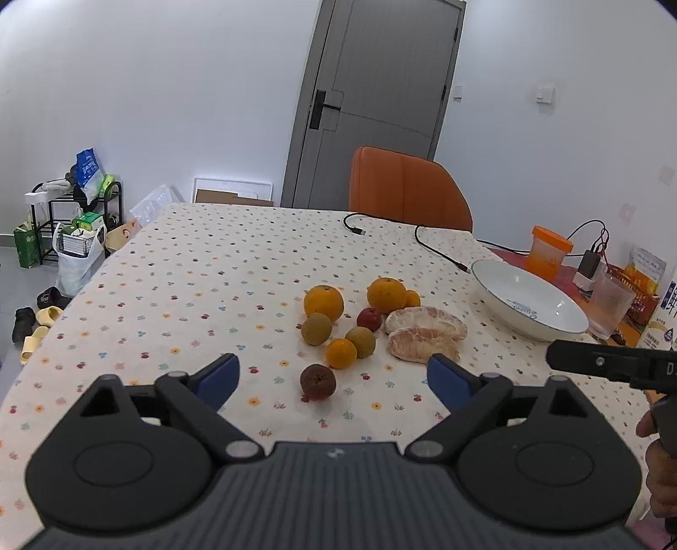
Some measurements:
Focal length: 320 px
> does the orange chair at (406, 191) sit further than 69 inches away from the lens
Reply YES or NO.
NO.
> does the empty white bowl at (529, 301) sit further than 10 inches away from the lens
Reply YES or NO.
YES.
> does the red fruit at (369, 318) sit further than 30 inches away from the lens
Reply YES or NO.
NO.
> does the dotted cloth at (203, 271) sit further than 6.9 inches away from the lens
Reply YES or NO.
YES.
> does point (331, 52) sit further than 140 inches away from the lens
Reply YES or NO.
NO.
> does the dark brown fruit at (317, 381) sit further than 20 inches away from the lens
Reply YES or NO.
NO.
